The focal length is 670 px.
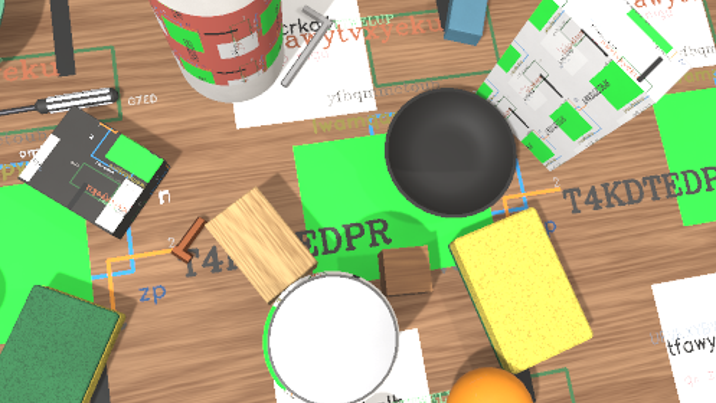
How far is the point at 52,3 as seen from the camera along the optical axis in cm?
56.3

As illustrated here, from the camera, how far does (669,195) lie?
1.885 feet

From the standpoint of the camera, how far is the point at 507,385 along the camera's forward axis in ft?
1.571

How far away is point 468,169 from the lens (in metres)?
0.560

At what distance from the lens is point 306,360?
39.7 cm

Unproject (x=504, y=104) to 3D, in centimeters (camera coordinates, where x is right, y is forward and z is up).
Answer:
(12.2, 54.7, 8.0)

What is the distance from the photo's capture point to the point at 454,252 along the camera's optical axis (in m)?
0.535

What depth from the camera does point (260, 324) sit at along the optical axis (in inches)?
20.71

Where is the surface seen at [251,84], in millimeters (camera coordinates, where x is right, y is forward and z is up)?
(-83, 530, 92)

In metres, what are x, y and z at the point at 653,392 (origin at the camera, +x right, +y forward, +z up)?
(0.244, 0.540, -0.157)

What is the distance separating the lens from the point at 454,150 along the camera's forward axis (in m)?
0.562

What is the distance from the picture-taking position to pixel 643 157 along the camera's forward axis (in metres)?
0.579
